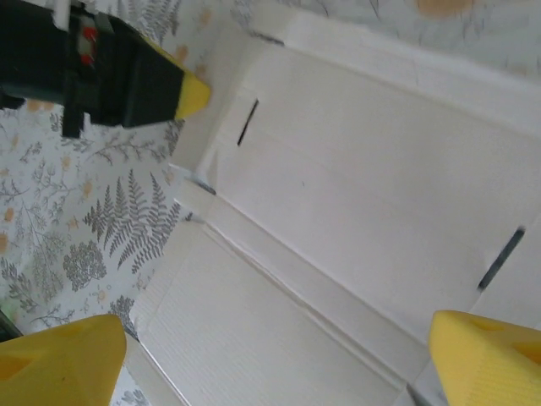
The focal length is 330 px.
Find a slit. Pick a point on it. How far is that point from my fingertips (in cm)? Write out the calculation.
Where the fingertips would meet: at (277, 328), depth ≈ 9.3 cm
Slit: at (510, 247), depth ≈ 18.4 cm
Forward = object depth − fingertip depth = 18.4 − 9.3 = 9.1 cm
Right of the fingertips ≈ 13.3 cm
Down from the fingertips ≈ -1.0 cm
Straight-line distance = √(forward² + right² + down²) = √(9.1² + 13.3² + (-1.0)²) = 16.1 cm
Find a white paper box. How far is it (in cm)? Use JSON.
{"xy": [374, 185], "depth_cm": 22.4}
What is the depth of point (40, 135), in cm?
43.4
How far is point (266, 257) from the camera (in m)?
0.25
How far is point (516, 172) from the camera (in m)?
0.19
